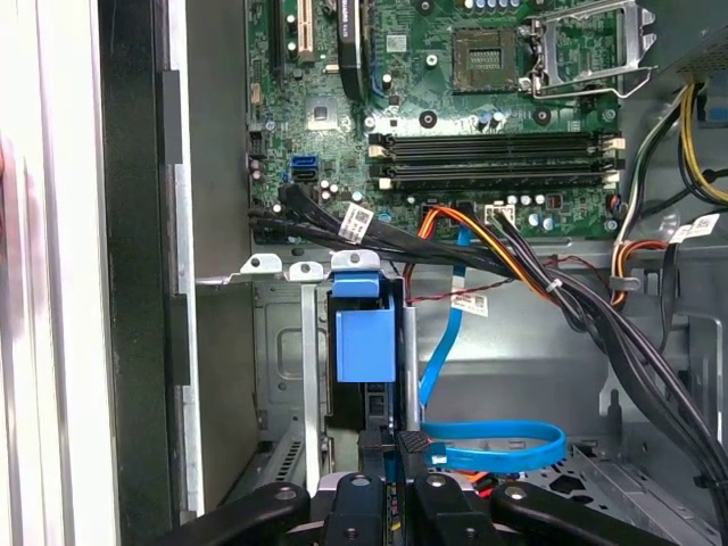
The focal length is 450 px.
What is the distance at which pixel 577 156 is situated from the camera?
0.289 meters

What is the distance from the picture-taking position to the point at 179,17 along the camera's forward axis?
154mm

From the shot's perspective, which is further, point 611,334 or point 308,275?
point 611,334

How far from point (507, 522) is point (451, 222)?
204 millimetres

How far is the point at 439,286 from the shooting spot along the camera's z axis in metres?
0.321

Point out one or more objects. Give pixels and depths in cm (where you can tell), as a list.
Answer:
- blue flat cable (501, 461)
- grey drive cage (284, 375): 32.1 cm
- disk (364, 340): 16.4 cm

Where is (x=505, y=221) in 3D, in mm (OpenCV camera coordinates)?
(85, -33, 264)

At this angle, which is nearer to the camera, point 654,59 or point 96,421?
point 654,59

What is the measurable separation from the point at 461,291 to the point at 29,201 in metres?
0.319

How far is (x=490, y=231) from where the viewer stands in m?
0.253

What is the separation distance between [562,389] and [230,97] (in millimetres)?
292

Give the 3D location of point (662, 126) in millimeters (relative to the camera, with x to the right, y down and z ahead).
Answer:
(192, -96, 284)

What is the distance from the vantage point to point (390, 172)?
0.951 ft

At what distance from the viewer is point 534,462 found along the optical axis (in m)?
0.161

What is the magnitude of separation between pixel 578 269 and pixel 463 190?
0.316 feet

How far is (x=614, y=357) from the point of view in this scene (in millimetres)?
212

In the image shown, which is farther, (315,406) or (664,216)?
(664,216)

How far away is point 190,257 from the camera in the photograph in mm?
156
